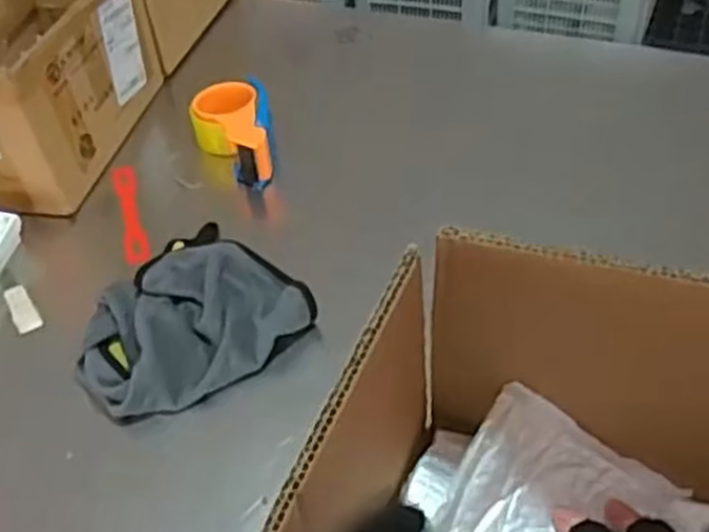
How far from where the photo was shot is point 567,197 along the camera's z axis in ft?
2.952

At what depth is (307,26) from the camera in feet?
3.862

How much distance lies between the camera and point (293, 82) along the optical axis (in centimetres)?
119.3

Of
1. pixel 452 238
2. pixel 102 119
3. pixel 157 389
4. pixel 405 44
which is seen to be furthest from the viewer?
pixel 405 44

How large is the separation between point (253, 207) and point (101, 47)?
259mm

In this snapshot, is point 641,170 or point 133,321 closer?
point 133,321

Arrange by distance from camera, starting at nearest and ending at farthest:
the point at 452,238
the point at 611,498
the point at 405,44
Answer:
1. the point at 452,238
2. the point at 611,498
3. the point at 405,44

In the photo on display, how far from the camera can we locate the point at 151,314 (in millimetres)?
770

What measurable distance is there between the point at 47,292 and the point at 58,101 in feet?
0.721

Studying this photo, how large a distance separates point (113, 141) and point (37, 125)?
0.154m

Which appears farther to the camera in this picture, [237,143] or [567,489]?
[237,143]

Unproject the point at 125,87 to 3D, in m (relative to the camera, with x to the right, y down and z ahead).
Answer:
(-0.286, -0.223, 1.005)

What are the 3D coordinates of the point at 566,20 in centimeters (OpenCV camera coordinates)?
(54.5, -63.2, 209.7)

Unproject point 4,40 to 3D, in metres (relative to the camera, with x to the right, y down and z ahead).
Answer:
(-0.435, -0.281, 0.991)

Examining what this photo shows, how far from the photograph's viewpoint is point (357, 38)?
3.785 ft

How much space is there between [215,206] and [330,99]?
220 millimetres

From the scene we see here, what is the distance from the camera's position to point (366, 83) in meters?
1.139

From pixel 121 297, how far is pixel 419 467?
1.512ft

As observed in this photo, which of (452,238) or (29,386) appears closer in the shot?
(452,238)

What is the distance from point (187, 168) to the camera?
3.676ft

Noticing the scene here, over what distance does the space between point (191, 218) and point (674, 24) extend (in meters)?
1.655

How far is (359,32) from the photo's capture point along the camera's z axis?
1161mm

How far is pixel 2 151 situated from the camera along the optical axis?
86.7cm
